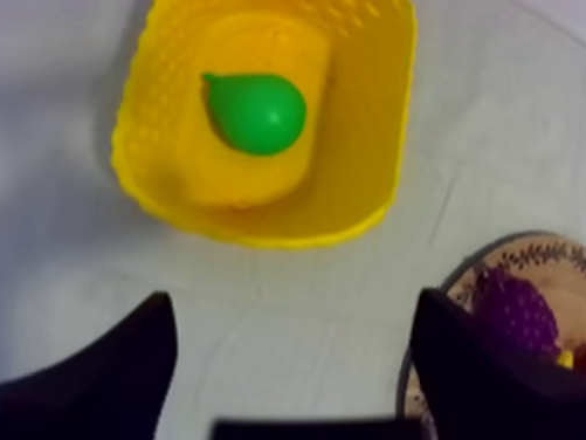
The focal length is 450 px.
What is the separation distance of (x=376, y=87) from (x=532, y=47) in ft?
0.871

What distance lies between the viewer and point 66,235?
371 mm

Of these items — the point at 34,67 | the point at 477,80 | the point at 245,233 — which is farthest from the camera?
the point at 477,80

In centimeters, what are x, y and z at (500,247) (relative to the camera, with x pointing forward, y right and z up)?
(42.2, 20.9, -2.7)

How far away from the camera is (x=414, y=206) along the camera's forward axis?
431mm

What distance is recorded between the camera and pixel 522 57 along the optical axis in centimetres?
45.3

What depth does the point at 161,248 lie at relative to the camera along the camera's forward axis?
0.389 meters

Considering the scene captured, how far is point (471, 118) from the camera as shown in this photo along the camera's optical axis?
44.1cm

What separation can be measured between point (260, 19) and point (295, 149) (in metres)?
0.126

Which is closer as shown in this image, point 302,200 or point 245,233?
point 245,233

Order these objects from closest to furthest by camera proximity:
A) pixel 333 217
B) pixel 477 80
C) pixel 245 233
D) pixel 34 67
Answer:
1. pixel 245 233
2. pixel 333 217
3. pixel 34 67
4. pixel 477 80

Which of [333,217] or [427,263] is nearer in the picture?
[333,217]

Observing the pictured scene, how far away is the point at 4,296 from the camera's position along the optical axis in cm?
35.6

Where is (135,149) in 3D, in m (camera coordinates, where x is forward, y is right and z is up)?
(0.287, -0.105, 0.047)

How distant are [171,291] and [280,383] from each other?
0.429 ft

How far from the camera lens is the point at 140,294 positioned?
385 millimetres

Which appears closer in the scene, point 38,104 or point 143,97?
point 143,97

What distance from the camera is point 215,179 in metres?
0.389

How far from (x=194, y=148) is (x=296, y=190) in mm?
96

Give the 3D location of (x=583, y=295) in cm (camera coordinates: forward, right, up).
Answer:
(44.7, 34.2, -8.8)

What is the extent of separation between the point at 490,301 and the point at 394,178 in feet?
0.676

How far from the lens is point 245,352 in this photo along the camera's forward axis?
0.398 m

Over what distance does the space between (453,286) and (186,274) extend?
0.836 feet
